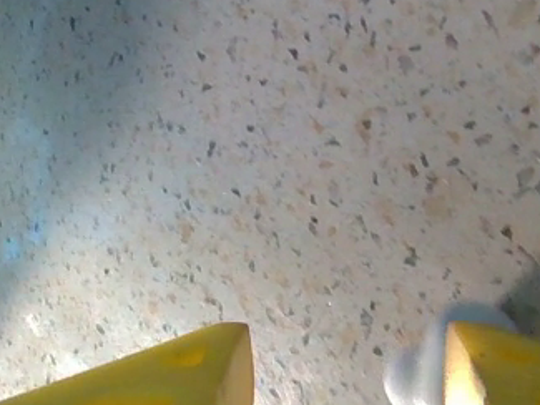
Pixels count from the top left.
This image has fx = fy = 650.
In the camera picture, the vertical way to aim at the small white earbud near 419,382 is down.
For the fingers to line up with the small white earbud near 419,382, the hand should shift 1.3 cm right.
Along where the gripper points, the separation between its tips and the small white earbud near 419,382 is 1.4 cm.
